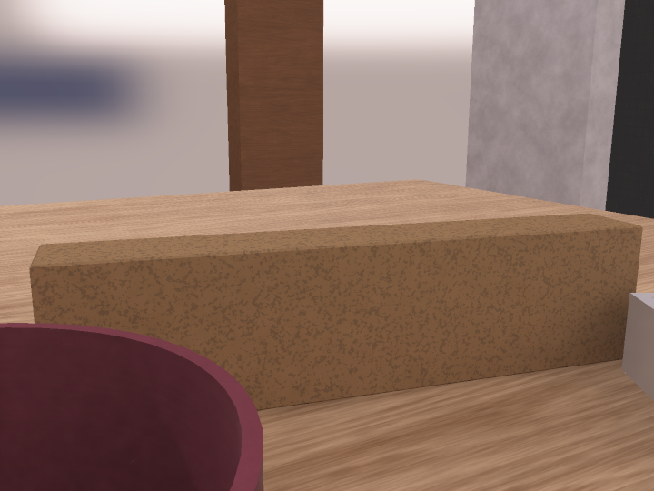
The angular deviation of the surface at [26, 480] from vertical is 4°.
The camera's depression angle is 12°.
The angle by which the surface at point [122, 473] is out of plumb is 3°.
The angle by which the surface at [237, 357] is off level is 90°.
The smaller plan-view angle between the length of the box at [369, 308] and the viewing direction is 72°.
